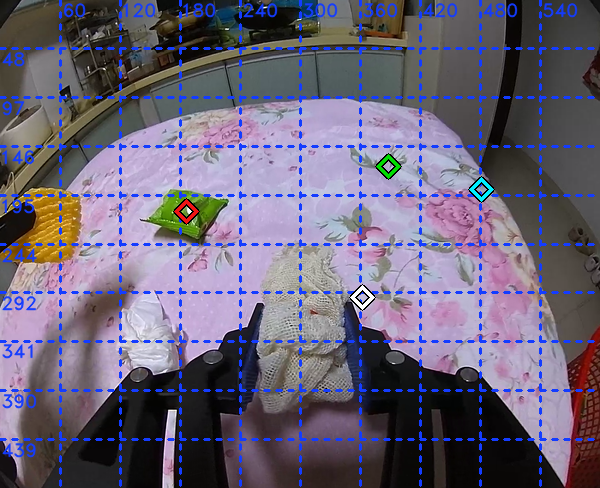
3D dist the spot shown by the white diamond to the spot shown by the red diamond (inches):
5.6
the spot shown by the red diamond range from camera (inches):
7.1
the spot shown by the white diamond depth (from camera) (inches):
5.6
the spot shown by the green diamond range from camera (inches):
8.8
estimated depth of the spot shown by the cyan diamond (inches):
7.6
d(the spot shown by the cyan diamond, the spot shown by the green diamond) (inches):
3.9
